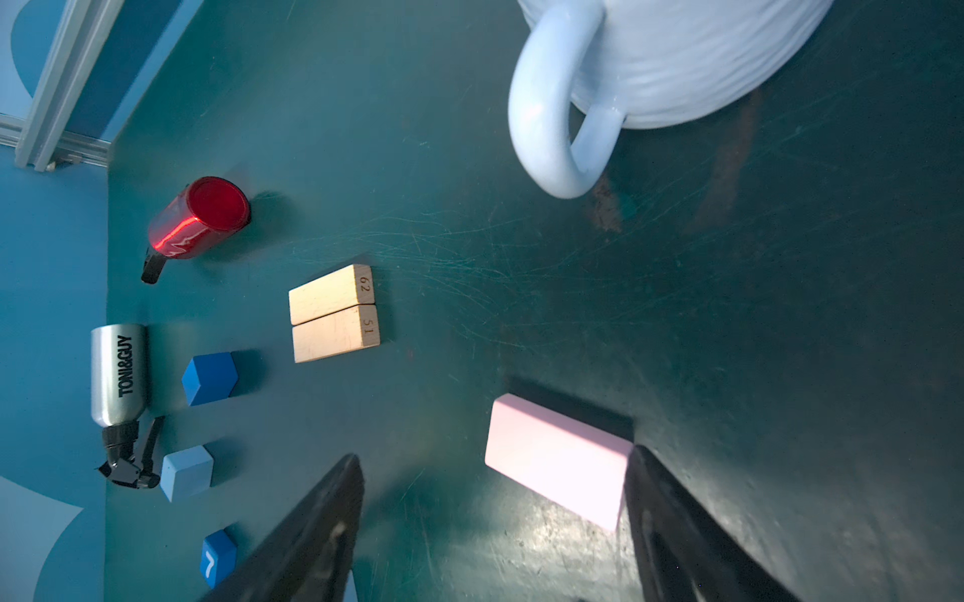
With only the camera's flash lighting them and equally reflective surfaces, which should I tell someone will look brighter, the pale bare-wood rectangular block at (346, 331) or the light-blue block at (189, 467)? the pale bare-wood rectangular block
A robot must reject the incorrect claim about distance to the camera. Which does it reject: the pale bare-wood rectangular block at (346, 331) is nearer or the light-blue block at (189, 467) is nearer? the light-blue block is nearer
After turning the picture upside down, would the light-blue block at (189, 467) end up nearer the bottom edge than the pale bare-wood rectangular block at (346, 331)? no
If a text caption were centered exactly between the light-blue block at (189, 467) and the pale bare-wood rectangular block at (346, 331), on which side of the caption would the pale bare-wood rectangular block at (346, 331) be: left or right? right
If your eyes travel down the frame, which of the dark blue cube at (219, 550) or the pale bare-wood rectangular block at (346, 331) is the final one they meet? the dark blue cube
As a shutter curtain closes across the frame starting from the left, which is hidden last, the light-blue block at (189, 467) or the pale bare-wood rectangular block at (346, 331)? the pale bare-wood rectangular block
